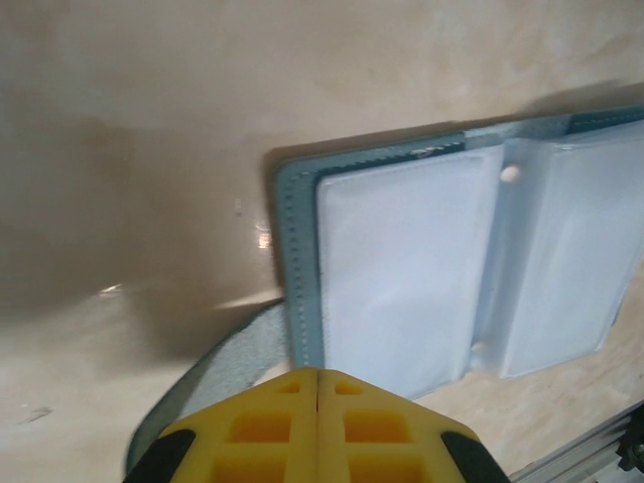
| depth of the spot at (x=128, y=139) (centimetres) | 8.2 |
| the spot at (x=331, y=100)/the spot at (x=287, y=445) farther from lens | spot at (x=331, y=100) |
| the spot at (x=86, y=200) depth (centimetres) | 8.3 |
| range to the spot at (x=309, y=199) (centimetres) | 10.1 |
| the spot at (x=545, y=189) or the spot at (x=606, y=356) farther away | spot at (x=606, y=356) |
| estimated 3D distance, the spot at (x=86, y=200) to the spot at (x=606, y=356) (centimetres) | 27.0 |
